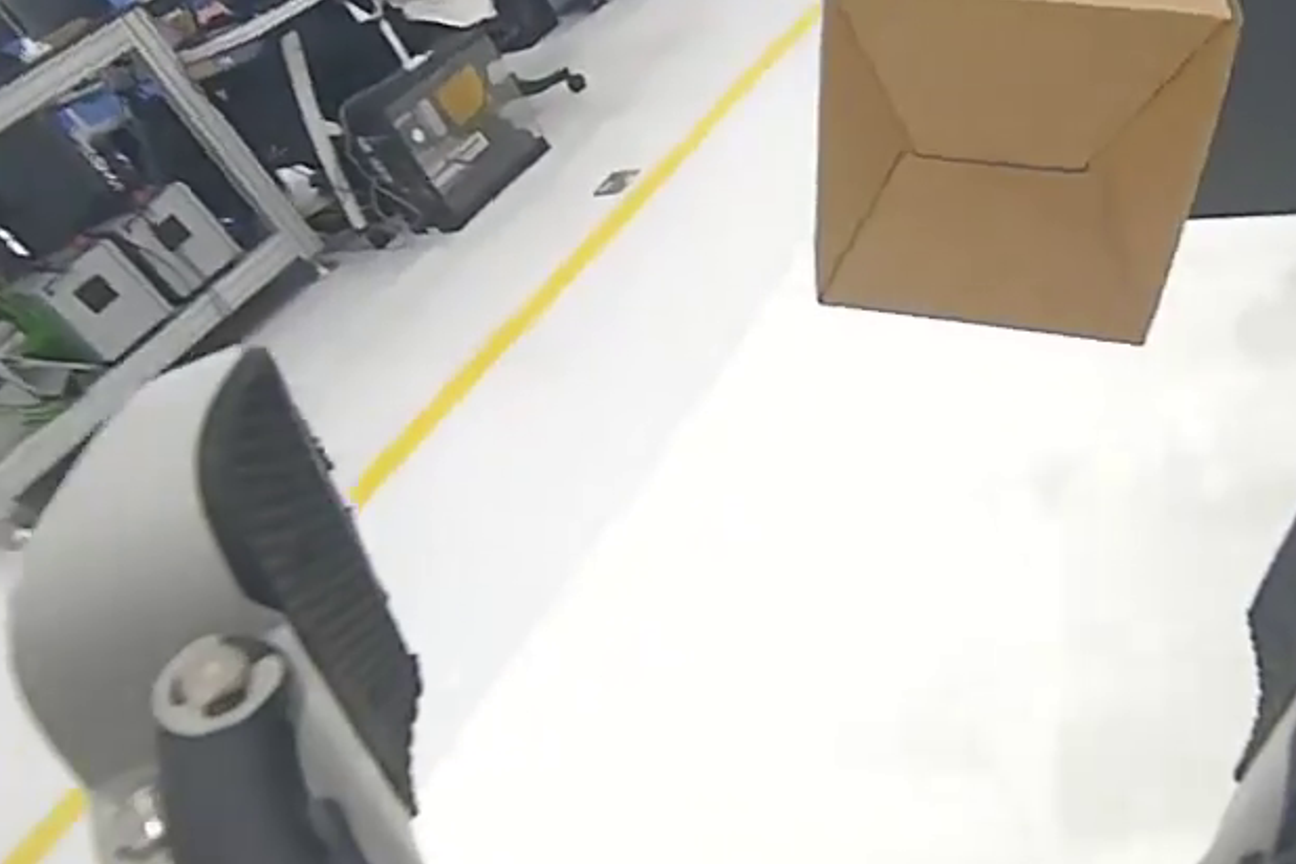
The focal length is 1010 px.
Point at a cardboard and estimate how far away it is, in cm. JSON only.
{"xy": [1020, 120], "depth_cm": 22.0}
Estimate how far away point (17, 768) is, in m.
1.847
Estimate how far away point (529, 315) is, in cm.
240.1
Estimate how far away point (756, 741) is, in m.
0.485
